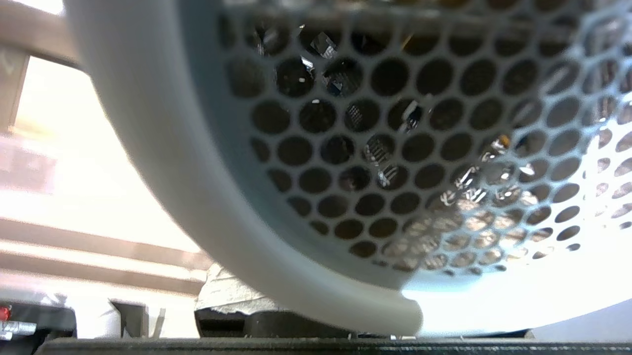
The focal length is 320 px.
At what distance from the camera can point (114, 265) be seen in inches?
23.32

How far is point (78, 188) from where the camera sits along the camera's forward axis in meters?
0.63

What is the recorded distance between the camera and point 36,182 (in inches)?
23.86
